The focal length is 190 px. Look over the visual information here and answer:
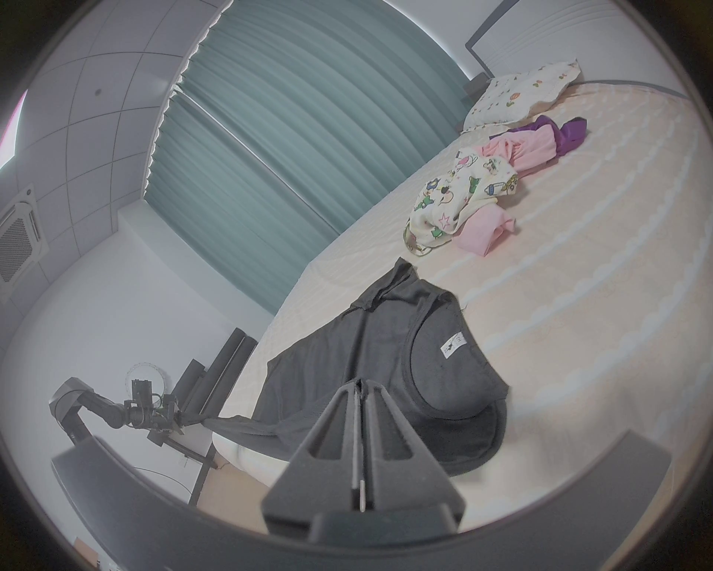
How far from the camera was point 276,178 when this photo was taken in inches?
60.71

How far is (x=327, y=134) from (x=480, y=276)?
64.44 inches

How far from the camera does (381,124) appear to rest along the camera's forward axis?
1.207 m

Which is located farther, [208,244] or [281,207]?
[208,244]

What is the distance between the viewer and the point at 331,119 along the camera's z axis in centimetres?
121.3

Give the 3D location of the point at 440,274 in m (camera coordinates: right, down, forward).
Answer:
(0.145, -0.020, 0.312)

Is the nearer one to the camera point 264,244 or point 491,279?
point 491,279

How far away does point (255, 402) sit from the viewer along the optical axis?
0.512 metres

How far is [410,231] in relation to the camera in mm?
372

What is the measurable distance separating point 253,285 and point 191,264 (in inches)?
35.32

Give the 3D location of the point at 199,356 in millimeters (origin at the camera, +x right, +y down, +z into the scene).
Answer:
(-1759, 794, 1727)

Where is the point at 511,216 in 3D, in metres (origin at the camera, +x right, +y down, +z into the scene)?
(0.220, -0.097, 0.218)

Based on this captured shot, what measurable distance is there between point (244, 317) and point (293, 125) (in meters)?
2.248

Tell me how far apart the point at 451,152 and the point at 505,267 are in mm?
900

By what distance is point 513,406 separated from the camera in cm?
11.9

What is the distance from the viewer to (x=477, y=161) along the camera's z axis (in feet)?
0.973

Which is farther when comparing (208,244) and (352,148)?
(208,244)

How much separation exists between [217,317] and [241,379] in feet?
5.643

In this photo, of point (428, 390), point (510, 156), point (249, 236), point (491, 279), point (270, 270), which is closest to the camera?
point (428, 390)

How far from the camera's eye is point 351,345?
0.342 m

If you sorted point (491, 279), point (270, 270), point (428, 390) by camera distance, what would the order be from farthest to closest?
point (270, 270) → point (491, 279) → point (428, 390)

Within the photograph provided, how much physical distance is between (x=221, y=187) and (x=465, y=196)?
221.8cm

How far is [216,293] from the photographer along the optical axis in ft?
7.038
